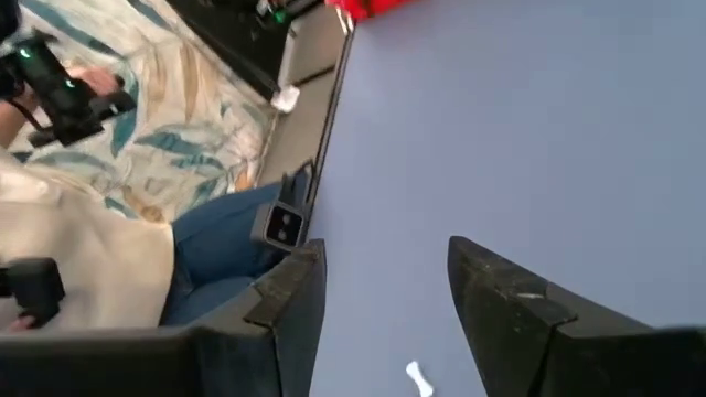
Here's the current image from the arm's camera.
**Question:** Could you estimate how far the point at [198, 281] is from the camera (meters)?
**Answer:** 0.696 m from the camera.

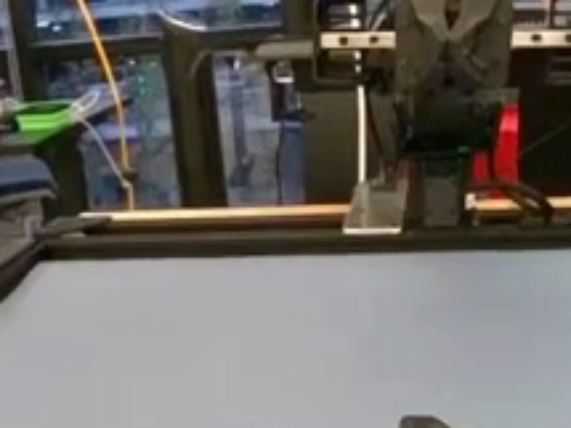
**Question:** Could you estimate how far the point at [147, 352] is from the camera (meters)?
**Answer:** 0.578 m from the camera.

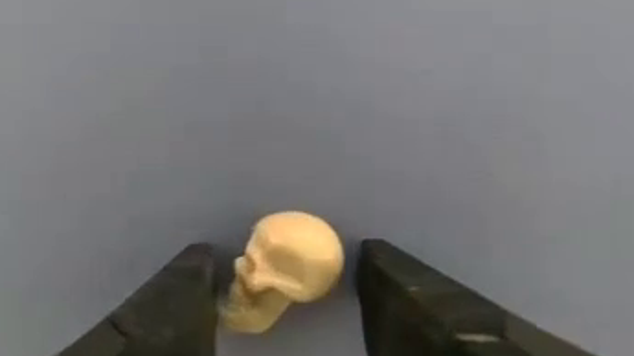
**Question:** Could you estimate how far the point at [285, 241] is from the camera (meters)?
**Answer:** 0.096 m from the camera.

